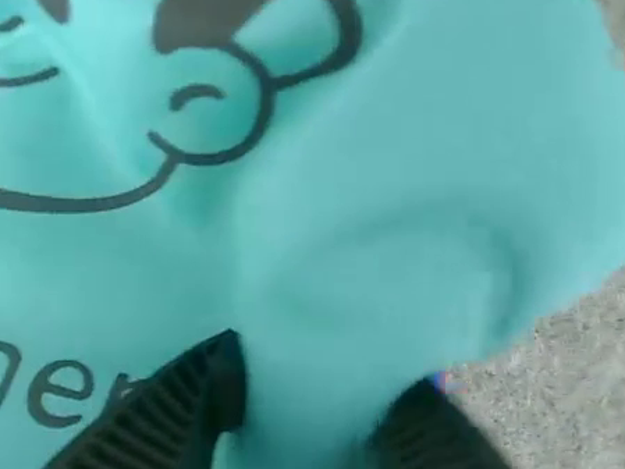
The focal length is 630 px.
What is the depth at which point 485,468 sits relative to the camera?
0.302 ft

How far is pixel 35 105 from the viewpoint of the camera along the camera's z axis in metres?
0.129

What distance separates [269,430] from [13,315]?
6.1 cm

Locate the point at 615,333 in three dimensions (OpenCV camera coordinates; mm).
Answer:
(94, 31, 195)

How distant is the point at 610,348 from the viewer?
0.196 m

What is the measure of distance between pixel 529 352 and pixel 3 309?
147 mm

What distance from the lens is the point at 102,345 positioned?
5.40 inches

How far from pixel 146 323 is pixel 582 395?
0.456 ft

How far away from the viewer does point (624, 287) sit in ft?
0.632

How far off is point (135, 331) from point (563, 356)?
0.131 metres

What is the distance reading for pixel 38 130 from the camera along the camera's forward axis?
0.129 m

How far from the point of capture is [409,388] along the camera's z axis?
0.115 metres

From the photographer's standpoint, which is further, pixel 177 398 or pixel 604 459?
pixel 604 459

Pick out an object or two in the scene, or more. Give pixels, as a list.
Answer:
- teal shirt [304, 194]

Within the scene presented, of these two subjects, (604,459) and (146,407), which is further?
(604,459)

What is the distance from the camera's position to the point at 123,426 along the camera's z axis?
0.098 meters

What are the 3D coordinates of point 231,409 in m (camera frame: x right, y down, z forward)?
(-0.015, 0.033, 0.118)
